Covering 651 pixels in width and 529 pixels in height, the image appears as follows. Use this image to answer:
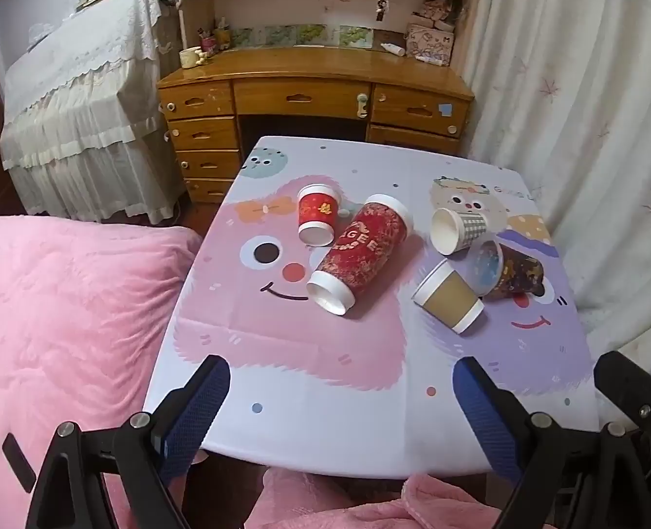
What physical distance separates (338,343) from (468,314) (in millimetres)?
171

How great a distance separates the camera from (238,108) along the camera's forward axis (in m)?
0.984

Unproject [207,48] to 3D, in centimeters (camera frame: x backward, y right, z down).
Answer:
(-106.8, -57.6, -102.6)

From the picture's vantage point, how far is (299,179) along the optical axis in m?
0.575

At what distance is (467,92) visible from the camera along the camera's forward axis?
32.57 inches

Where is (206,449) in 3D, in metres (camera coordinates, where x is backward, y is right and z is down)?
(-0.287, -0.146, 0.220)

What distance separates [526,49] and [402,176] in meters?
0.532

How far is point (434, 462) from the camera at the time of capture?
0.278 meters

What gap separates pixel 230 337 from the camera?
1.233 ft

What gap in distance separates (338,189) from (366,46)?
1.101m

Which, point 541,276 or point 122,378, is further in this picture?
point 122,378

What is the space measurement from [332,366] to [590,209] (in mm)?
584

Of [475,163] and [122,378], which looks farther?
[475,163]

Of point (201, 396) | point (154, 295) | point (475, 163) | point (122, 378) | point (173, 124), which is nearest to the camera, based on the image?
point (201, 396)

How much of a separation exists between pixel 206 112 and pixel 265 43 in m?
0.584

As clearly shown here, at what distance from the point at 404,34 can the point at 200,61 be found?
3.051 feet

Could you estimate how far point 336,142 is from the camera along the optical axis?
2.197 ft

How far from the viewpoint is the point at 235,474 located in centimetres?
74.1

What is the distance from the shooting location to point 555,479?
4.1 cm

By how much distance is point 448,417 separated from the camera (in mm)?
311

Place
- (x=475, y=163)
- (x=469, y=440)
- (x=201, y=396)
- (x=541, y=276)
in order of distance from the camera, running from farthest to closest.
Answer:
(x=475, y=163)
(x=541, y=276)
(x=469, y=440)
(x=201, y=396)

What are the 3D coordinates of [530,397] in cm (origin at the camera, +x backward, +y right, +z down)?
(-31.4, 28.3, 18.5)

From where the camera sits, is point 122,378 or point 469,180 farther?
point 469,180
